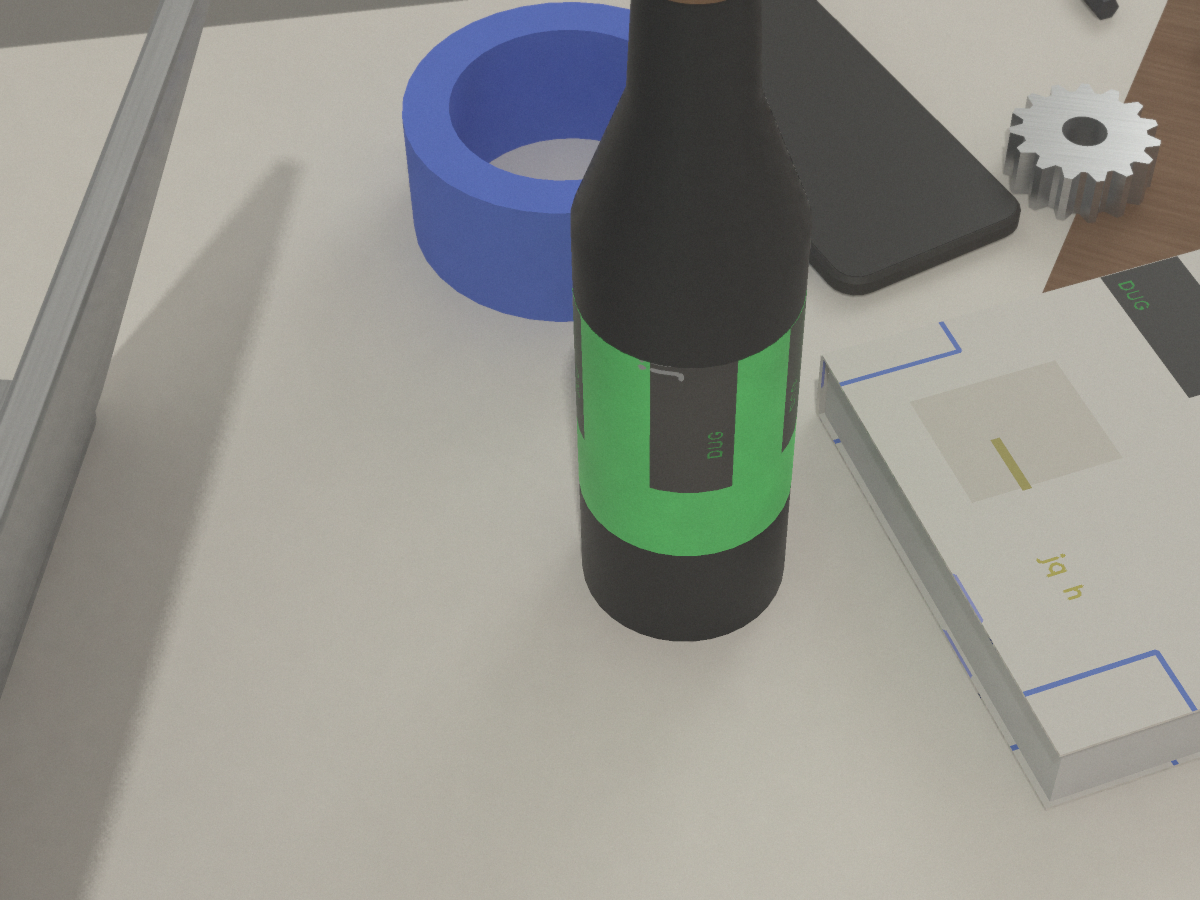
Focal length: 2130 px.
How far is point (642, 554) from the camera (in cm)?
58.7
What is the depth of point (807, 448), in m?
0.661
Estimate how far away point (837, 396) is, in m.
0.652
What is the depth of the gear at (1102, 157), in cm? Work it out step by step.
Real size ≈ 5.0 cm
Endpoints: (1008, 138), (1154, 168)
Size in pixels = sqrt((1154 - 1008)^2 + (168 - 138)^2) = 149 px
Distance from the camera = focal length * real size / size in pixels = 2130 * 5.0 / 149 = 71.5 cm
